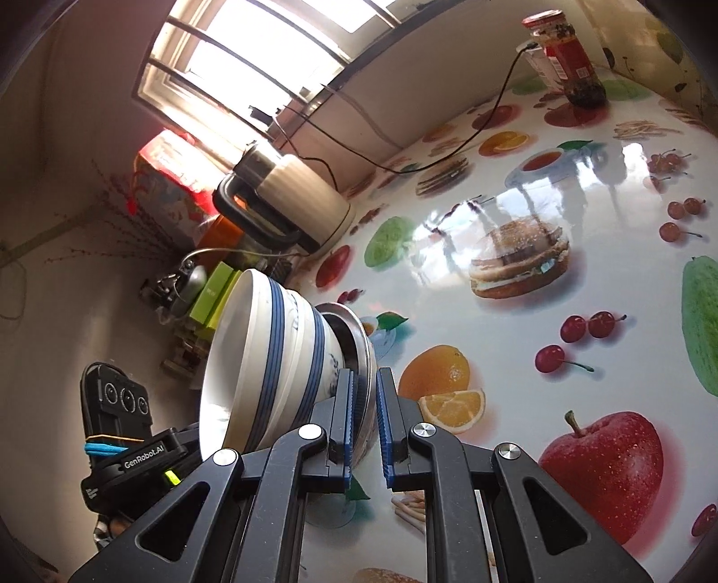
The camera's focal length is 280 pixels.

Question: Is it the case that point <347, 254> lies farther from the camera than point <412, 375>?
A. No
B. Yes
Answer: B. Yes

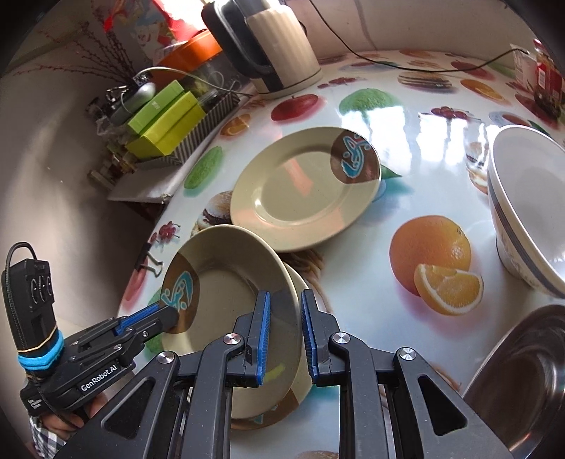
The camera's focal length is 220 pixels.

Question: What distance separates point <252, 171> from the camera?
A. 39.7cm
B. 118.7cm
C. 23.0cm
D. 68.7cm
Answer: C. 23.0cm

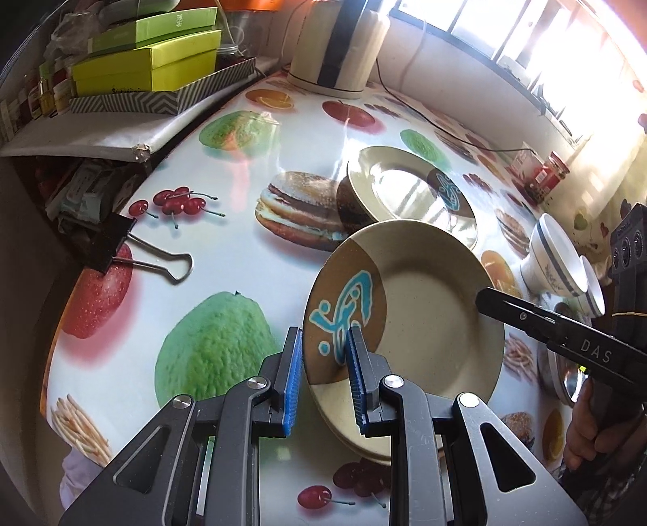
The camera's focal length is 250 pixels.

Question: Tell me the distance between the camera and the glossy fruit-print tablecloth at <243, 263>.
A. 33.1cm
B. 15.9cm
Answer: B. 15.9cm

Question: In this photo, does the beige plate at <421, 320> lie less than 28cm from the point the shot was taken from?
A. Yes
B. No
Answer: A. Yes

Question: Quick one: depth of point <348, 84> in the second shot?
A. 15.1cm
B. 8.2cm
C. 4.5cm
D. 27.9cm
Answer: D. 27.9cm

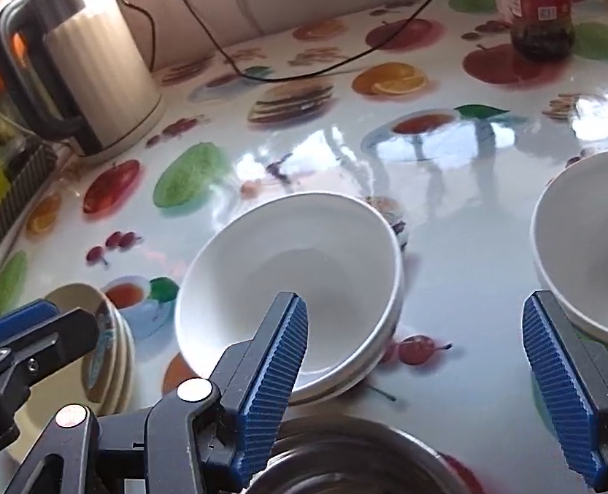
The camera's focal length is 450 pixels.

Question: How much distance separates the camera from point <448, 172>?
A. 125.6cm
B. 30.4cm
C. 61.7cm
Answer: B. 30.4cm

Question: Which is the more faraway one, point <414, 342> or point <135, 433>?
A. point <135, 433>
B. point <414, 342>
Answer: B. point <414, 342>

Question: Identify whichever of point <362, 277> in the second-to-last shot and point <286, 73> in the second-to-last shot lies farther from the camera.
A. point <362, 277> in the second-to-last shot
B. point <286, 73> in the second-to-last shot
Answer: B. point <286, 73> in the second-to-last shot

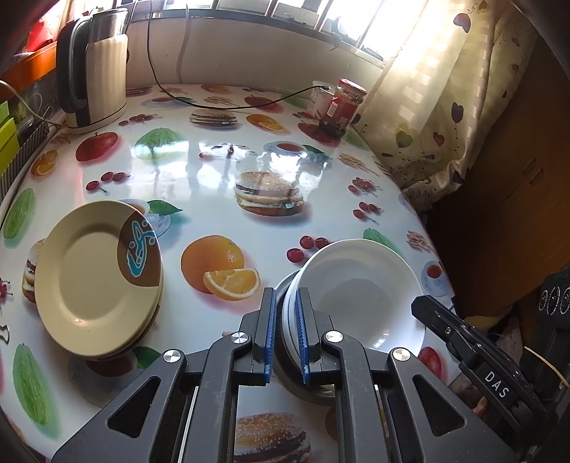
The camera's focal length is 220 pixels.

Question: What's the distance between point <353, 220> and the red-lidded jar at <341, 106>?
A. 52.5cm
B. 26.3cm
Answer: B. 26.3cm

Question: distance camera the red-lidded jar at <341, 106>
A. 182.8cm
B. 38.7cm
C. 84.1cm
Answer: B. 38.7cm

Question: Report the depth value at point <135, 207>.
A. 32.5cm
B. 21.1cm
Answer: B. 21.1cm

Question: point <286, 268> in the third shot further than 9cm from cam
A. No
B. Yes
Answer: B. Yes

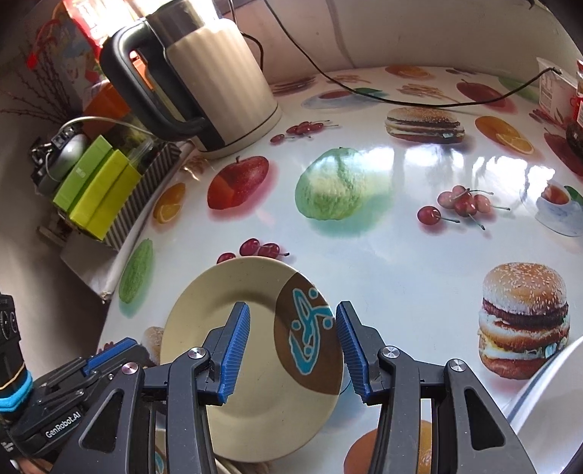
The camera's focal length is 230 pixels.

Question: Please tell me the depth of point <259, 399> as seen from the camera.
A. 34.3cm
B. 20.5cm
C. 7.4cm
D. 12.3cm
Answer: D. 12.3cm

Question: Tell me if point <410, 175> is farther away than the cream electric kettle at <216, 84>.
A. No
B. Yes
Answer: A. No

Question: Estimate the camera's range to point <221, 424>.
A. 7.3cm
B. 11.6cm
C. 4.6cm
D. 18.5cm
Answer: B. 11.6cm

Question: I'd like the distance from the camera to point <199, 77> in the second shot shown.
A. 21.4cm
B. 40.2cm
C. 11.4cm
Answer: B. 40.2cm

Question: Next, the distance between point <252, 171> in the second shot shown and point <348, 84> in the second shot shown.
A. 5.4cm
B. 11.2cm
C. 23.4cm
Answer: C. 23.4cm

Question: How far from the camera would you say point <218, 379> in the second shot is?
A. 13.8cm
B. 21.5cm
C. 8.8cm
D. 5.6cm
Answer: D. 5.6cm

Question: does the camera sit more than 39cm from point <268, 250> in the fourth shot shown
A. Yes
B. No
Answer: B. No

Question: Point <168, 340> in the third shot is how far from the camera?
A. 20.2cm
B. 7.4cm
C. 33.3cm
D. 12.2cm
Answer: D. 12.2cm

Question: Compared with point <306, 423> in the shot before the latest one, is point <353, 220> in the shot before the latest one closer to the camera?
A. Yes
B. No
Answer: B. No

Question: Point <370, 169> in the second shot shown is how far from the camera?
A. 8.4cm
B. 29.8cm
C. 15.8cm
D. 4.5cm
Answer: C. 15.8cm

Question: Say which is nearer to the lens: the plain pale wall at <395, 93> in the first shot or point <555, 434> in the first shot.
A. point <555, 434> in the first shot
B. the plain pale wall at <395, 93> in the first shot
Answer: A. point <555, 434> in the first shot

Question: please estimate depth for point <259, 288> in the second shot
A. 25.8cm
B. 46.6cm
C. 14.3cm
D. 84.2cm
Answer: C. 14.3cm

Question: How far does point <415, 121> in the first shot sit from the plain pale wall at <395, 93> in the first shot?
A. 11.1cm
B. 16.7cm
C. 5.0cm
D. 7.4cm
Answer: D. 7.4cm

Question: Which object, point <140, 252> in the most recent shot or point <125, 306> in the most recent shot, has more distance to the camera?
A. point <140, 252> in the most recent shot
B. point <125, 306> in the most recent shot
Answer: A. point <140, 252> in the most recent shot

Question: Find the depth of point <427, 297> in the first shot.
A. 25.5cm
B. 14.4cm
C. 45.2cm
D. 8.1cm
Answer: A. 25.5cm

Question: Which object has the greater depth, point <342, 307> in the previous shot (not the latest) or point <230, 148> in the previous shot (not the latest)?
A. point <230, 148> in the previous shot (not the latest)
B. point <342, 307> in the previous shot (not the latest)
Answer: A. point <230, 148> in the previous shot (not the latest)

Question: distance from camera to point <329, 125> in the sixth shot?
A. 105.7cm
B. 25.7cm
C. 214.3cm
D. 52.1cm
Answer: B. 25.7cm

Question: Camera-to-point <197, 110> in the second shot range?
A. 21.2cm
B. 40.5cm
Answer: B. 40.5cm

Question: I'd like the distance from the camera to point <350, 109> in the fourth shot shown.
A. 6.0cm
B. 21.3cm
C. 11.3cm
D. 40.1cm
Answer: D. 40.1cm

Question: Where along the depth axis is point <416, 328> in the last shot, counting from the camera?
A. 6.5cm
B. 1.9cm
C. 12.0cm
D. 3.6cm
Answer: C. 12.0cm

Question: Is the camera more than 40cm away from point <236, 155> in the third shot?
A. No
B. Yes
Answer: A. No

